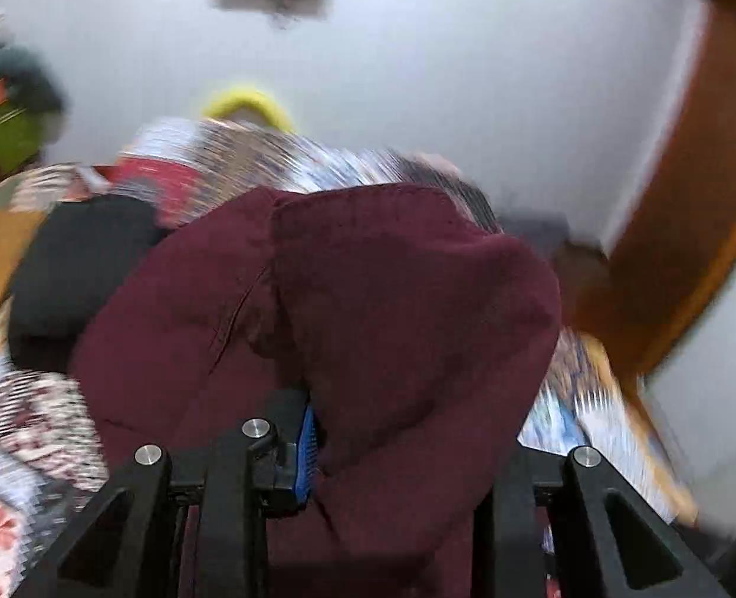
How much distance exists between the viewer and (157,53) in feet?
3.125

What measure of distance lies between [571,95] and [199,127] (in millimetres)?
1586

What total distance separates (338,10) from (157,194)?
104.2 centimetres

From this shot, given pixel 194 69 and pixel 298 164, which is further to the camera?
pixel 194 69

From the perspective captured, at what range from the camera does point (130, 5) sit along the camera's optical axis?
2.545 ft

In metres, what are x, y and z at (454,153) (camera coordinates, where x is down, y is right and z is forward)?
(-0.635, 0.385, 1.466)

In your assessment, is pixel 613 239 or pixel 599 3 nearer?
pixel 599 3

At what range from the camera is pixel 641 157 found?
1539 millimetres

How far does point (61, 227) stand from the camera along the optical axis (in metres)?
0.283

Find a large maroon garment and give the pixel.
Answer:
(369, 315)

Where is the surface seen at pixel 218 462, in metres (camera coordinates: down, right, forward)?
(0.035, -0.031, 0.066)

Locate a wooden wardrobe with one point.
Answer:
[723,185]

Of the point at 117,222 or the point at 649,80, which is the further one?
the point at 649,80

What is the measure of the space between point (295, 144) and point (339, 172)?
125 millimetres

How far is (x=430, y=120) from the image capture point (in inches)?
52.86

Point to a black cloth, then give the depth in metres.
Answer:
[74, 268], 0.226 metres

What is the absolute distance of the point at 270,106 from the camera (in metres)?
1.193

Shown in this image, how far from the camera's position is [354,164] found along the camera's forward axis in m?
0.635

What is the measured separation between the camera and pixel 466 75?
1.213 m

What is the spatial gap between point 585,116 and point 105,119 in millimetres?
2206
